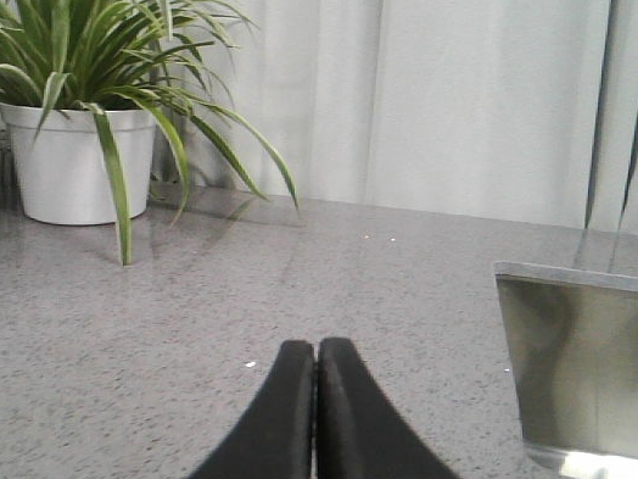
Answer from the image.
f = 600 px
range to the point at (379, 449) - 8.0 cm
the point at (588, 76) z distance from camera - 71.8 cm
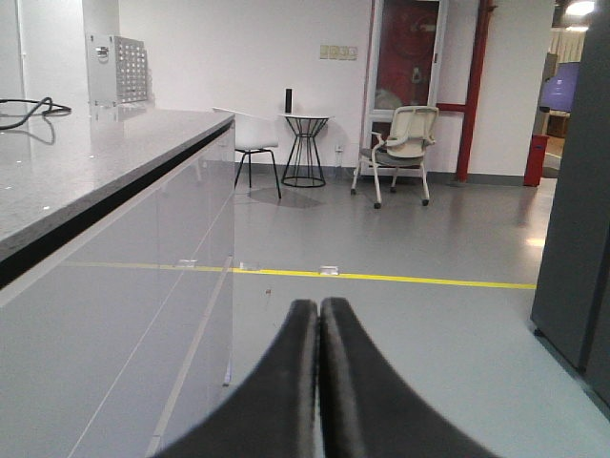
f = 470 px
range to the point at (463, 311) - 224.2 cm
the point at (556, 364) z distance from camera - 184.5 cm
